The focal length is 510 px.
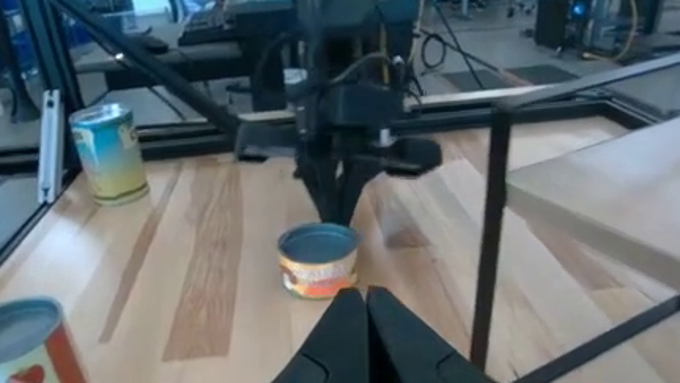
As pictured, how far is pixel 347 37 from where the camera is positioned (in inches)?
15.79

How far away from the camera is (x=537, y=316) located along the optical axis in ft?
1.19

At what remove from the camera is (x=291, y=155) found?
0.44 metres

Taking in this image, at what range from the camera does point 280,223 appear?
0.51 m

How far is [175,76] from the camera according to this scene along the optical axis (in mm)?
667

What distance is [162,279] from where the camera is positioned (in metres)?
0.43

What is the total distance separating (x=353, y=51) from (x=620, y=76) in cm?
21.5

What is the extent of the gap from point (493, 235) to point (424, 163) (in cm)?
24.0

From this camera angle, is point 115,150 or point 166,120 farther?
point 166,120

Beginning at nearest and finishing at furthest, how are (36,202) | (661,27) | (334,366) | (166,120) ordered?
1. (334,366)
2. (36,202)
3. (166,120)
4. (661,27)

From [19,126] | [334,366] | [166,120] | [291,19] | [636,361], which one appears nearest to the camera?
[334,366]

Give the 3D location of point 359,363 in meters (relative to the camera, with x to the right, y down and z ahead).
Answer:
(0.003, 0.024, 0.070)

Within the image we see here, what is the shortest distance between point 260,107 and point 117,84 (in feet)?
0.99

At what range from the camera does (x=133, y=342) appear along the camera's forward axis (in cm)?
35.7

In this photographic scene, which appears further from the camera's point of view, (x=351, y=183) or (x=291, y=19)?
(x=291, y=19)

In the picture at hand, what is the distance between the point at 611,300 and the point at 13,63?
13.391 feet

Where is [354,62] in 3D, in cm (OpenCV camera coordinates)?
(1.1, -10.1, 41.5)

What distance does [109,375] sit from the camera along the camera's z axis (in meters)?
0.33

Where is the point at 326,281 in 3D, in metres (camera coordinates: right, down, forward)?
(-0.011, 0.069, 0.386)

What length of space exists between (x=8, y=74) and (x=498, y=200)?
13.722ft

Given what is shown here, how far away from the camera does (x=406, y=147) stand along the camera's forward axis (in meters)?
0.47

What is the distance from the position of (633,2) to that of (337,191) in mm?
4471
